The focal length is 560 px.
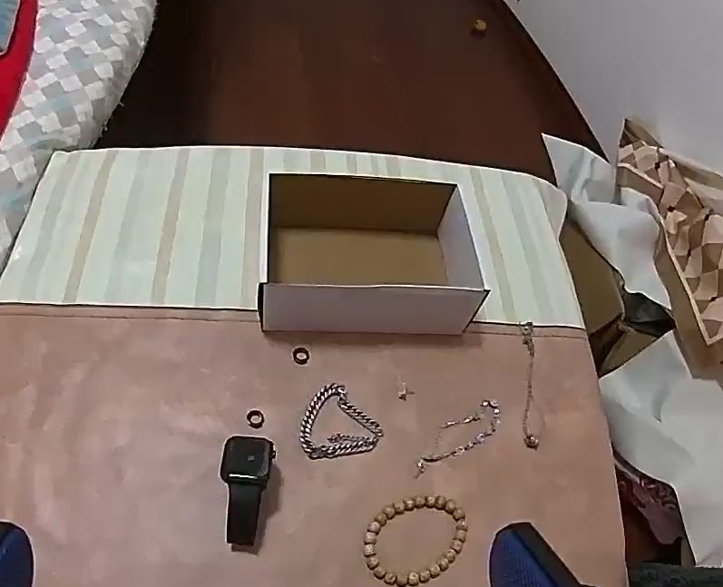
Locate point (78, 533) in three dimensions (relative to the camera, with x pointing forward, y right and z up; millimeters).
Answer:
(341, -204, -175)

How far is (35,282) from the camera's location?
45.4cm

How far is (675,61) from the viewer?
1.005m

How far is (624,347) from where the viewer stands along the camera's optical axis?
887 millimetres

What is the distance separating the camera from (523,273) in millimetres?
554

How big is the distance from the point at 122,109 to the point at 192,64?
26.2 centimetres

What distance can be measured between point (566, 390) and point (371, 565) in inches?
9.51

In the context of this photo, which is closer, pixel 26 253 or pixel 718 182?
pixel 26 253

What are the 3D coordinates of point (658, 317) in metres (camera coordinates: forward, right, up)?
(0.896, 0.535, -0.027)

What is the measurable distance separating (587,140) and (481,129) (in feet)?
0.991

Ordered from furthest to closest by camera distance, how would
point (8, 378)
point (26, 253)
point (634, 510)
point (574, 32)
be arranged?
point (574, 32) > point (634, 510) > point (26, 253) > point (8, 378)

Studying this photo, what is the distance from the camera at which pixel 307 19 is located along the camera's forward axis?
1634mm

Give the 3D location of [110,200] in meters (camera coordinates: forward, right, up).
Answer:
(0.522, -0.252, 0.100)

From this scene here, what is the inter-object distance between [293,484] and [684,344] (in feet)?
2.462

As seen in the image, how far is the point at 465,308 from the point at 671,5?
103.7cm

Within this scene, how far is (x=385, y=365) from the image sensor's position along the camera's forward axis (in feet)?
1.535

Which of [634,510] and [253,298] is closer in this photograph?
[253,298]

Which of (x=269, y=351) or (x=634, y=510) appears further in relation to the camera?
(x=634, y=510)

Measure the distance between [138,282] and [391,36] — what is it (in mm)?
1454

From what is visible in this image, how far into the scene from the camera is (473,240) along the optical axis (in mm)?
467

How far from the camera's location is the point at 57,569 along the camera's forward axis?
322mm

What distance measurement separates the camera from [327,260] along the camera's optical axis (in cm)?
51.8

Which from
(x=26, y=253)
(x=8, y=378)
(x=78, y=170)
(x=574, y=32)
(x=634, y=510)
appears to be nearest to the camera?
(x=8, y=378)
